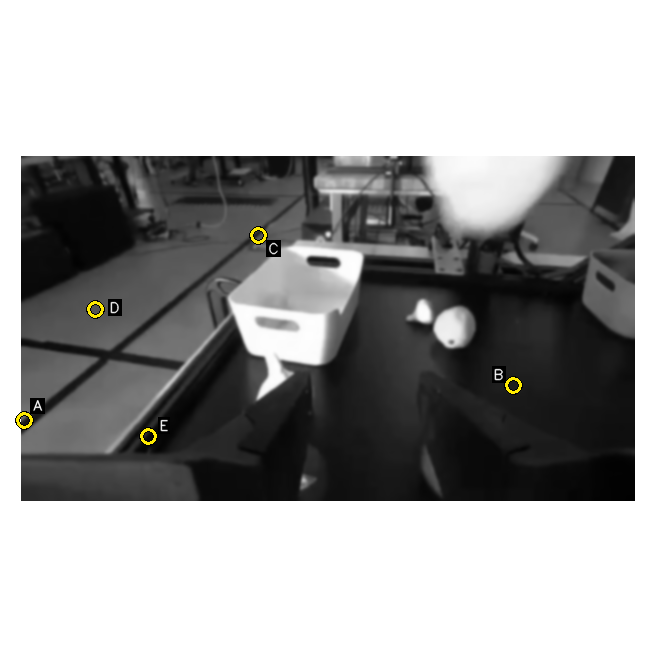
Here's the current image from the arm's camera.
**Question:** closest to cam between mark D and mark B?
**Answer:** mark B

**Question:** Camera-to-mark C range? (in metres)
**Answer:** 3.51 m

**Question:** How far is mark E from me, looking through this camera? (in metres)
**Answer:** 0.33 m

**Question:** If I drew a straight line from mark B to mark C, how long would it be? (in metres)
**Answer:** 3.43 m

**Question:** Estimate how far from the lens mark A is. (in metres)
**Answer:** 1.54 m

